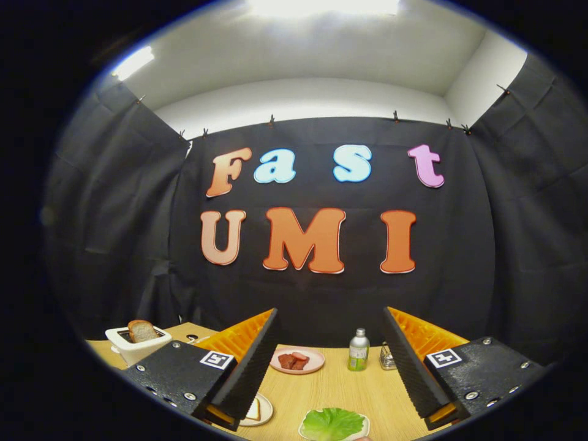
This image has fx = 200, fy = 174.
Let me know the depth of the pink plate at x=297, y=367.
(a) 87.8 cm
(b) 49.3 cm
b

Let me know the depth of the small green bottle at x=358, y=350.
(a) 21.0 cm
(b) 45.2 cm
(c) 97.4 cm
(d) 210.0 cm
b

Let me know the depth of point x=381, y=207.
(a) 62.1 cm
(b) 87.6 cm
b

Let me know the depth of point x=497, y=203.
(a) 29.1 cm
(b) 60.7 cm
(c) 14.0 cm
b

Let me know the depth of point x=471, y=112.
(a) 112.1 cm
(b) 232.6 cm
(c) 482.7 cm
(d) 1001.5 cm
a

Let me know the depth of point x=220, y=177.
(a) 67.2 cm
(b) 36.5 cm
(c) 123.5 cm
c

